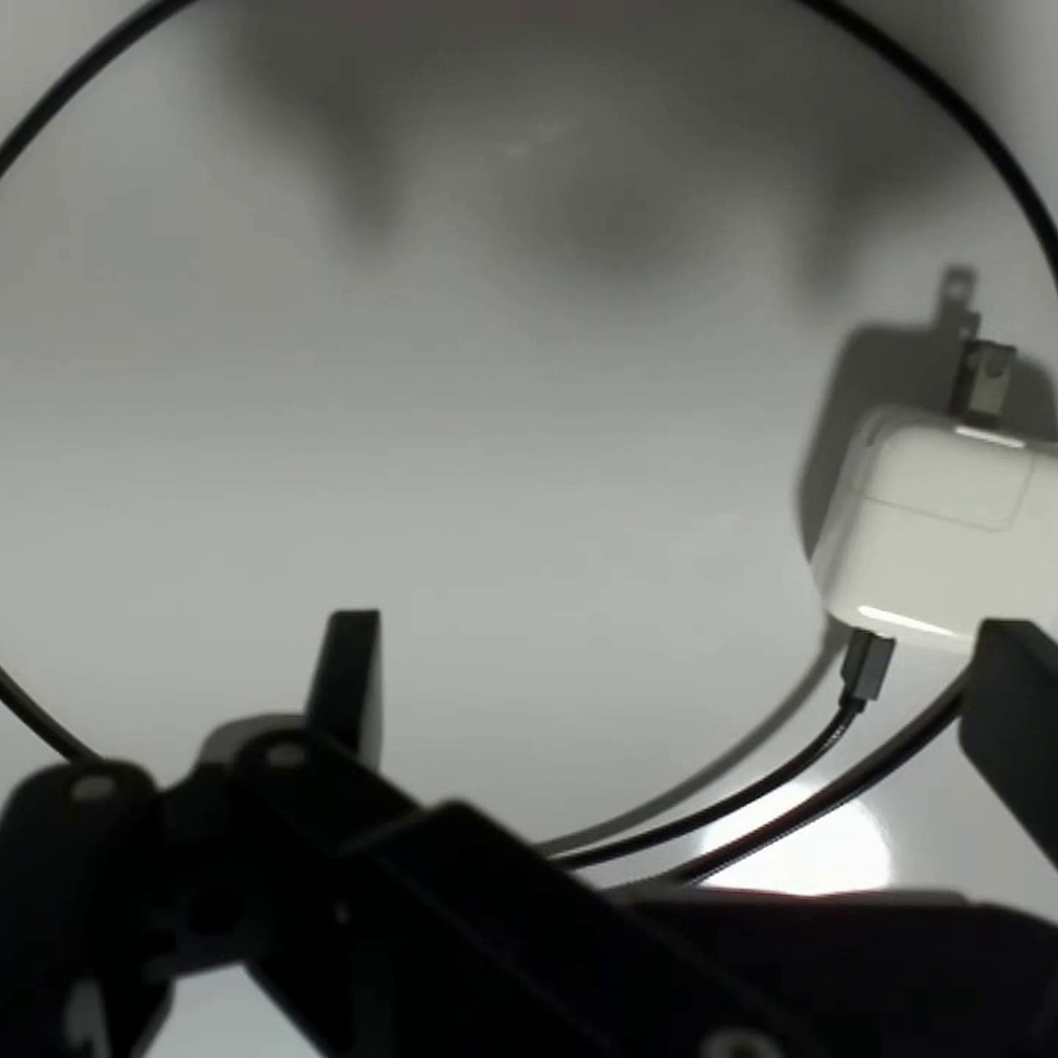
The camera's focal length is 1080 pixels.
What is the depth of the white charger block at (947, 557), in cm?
21.8
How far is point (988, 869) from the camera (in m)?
0.265
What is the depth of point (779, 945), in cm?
9.0
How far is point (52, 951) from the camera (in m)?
0.086
